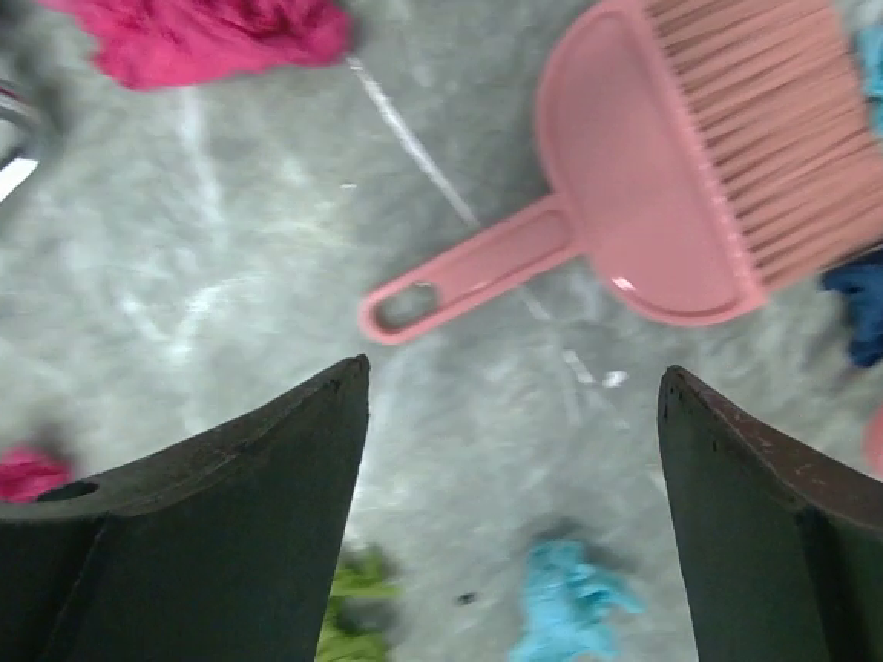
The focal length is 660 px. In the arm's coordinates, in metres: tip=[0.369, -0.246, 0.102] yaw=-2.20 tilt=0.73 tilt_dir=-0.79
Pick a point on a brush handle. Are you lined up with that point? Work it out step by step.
Brush handle: pixel (525, 244)
Spot straight below the gripper: (489, 304)
Gap right in the image ≈ 0.013 m
Gap up in the image ≈ 0.022 m
Image right, in the arm's axes = (cos(yaw), sin(yaw)) = (cos(-2.20), sin(-2.20)) = (-0.589, -0.808)
Image up, in the arm's axes = (-sin(yaw), cos(yaw)) = (0.808, -0.589)
Move = gap right × image right + gap up × image up = 0.013 × (-0.589, -0.808) + 0.022 × (0.808, -0.589) = (0.010, -0.023) m
Goal = tip + move = (0.369, -0.246) + (0.010, -0.023) = (0.379, -0.269) m
Distance to move = √(0.010² + (-0.023)²) = 0.025 m
Lined up (within 0.02 m)? 0.025 ≥ 0.02, so no
